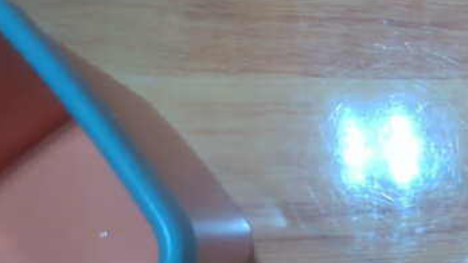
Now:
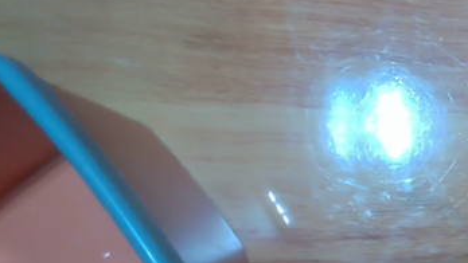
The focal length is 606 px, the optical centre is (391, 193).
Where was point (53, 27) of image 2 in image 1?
[50, 1]
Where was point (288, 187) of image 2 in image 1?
[295, 160]
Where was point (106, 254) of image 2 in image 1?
[104, 233]
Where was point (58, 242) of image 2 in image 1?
[53, 221]
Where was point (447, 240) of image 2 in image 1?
[463, 212]
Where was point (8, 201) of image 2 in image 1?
[2, 180]
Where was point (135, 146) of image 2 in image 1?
[132, 107]
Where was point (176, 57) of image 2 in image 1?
[177, 27]
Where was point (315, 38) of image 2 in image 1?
[320, 5]
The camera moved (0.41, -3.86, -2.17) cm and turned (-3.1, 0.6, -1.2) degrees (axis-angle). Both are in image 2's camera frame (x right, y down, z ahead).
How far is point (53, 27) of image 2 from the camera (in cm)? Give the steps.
In image 1: (50, 1)
Lens distortion: small
Without the rotation = (50, 1) rotated by (3.1, -0.6, 1.2) degrees = (39, -44)
Parallax in y = -44 - 27 = -71 px
Pixels from centre = -44 - 193 = -237 px
Depth = (focal length * move down - pixels from centre * move ahead) / parallax = (606 * (-3.86) - (-237) * (-2.17)) / (-71) = (-2339.16 - 514.29) / (-71) = -2853.45 / (-71) = 40.2 cm
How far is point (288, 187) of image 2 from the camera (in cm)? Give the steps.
In image 1: (295, 160)
Lens distortion: small
Without the rotation = (295, 160) rotated by (3.1, -0.6, 1.2) degrees = (289, 125)
Parallax in y = 125 - 187 = -62 px
Pixels from centre = 125 - 193 = -68 px
Depth = (focal length * move down - pixels from centre * move ahead) / parallax = (606 * (-3.86) - (-68) * (-2.17)) / (-62) = (-2339.16 - 147.56) / (-62) = -2486.72 / (-62) = 40.1 cm
